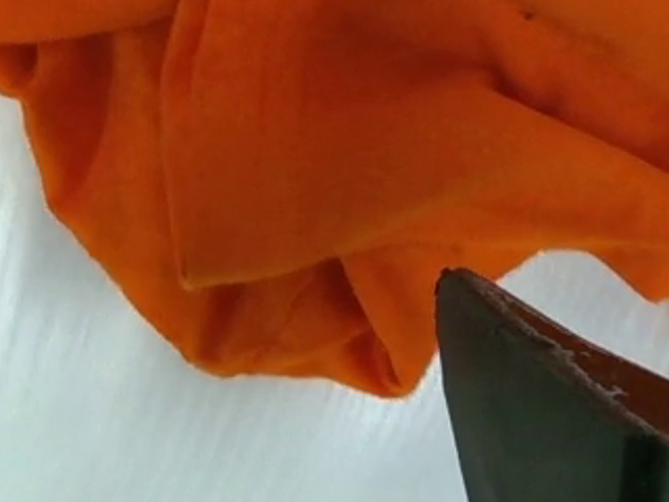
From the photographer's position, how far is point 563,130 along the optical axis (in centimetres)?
17.8

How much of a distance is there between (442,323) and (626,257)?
2.46 inches

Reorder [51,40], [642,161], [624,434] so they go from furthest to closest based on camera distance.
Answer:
[642,161]
[51,40]
[624,434]

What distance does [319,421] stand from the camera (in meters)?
0.208

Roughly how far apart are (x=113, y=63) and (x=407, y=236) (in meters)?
0.067

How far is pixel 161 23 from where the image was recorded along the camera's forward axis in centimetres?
16.8

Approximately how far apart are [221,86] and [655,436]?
104mm

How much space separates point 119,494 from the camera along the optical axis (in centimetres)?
20.8

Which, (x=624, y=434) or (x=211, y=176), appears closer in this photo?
(x=624, y=434)

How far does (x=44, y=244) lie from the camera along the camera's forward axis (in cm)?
18.9

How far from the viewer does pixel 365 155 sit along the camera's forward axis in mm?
172

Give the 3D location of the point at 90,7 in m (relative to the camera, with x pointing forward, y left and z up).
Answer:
(0.159, 0.045, 0.045)

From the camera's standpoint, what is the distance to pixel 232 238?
172 millimetres

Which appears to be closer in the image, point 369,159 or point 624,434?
point 624,434

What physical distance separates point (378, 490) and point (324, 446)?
0.055 feet

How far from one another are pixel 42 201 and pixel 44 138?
0.062ft

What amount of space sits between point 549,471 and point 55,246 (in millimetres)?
121

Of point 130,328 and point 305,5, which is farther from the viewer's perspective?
point 130,328

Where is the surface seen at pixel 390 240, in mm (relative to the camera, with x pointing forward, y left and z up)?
(177, -10, 2)

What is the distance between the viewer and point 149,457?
0.206 meters

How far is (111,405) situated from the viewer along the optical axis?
0.202m

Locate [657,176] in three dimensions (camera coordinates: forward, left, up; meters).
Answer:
(0.184, -0.062, 0.015)

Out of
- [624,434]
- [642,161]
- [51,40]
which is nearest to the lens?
[624,434]
